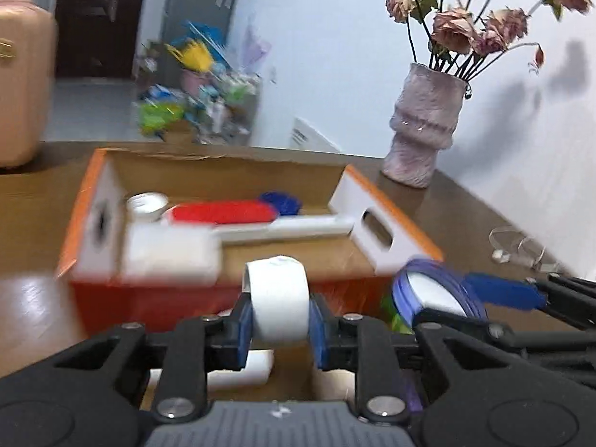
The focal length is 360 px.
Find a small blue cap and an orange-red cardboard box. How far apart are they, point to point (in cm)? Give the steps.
Small blue cap: at (282, 203), depth ≈ 46.2 cm
Orange-red cardboard box: at (140, 302), depth ≈ 22.9 cm
Gap across the image ≈ 12.2 cm
Depth gap = 46.2 - 22.9 = 23.3 cm
Total distance = sqrt(gap across the image^2 + depth gap^2) = sqrt(12.2^2 + 23.3^2) = 26.3 cm
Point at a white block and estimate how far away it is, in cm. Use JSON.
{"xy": [170, 250], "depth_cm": 29.8}
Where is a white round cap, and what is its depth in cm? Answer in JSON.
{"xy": [146, 205], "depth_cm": 39.5}
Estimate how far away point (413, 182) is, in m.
0.69
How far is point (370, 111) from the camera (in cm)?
117.5
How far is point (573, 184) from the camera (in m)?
0.53
